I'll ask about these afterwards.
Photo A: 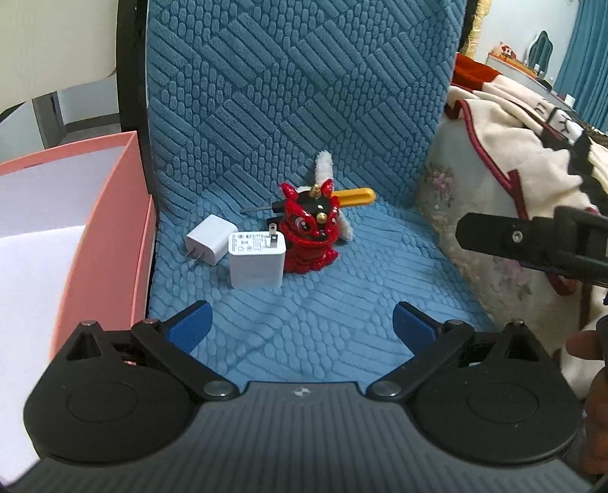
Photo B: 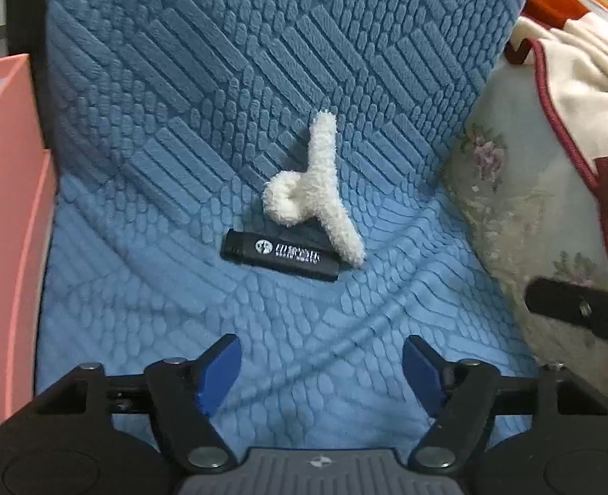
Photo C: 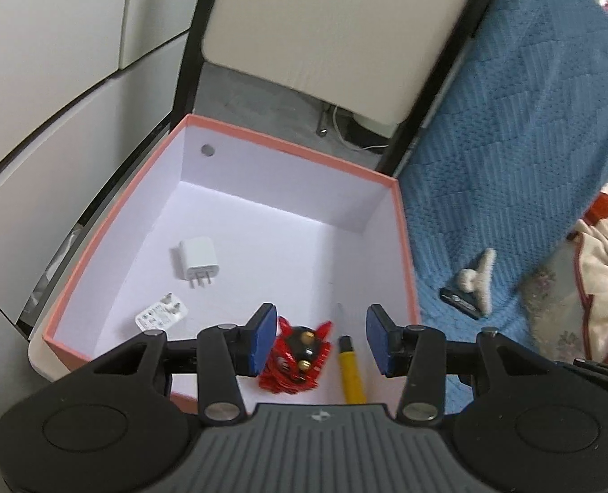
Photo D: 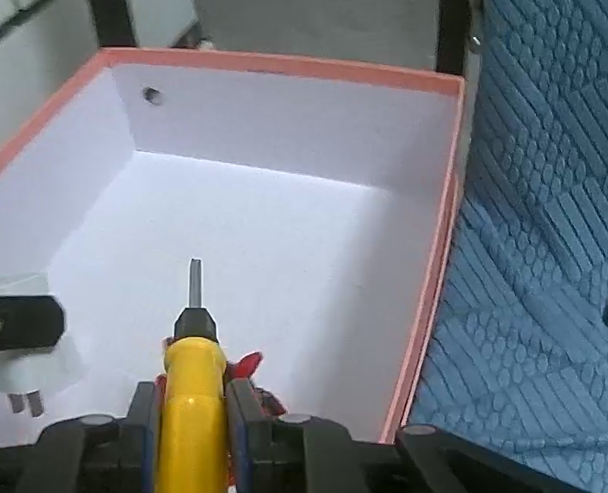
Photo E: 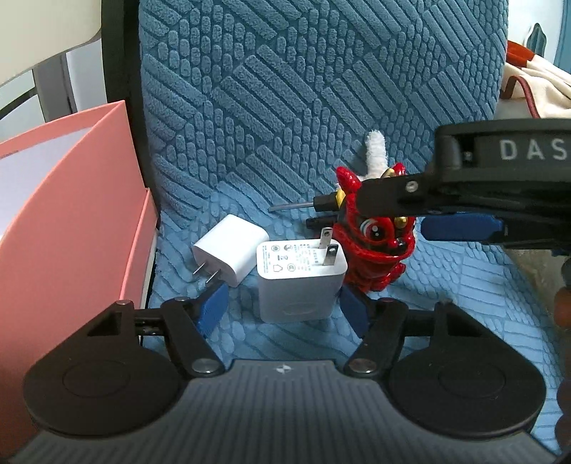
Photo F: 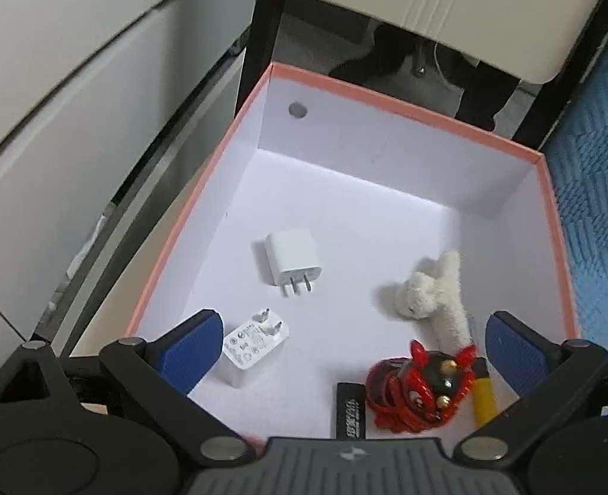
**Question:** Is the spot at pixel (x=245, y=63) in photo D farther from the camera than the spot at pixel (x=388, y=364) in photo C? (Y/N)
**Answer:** Y

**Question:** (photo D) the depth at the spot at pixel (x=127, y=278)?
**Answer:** roughly 46.1 centimetres

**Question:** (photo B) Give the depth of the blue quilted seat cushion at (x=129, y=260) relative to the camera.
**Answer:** roughly 21.5 centimetres

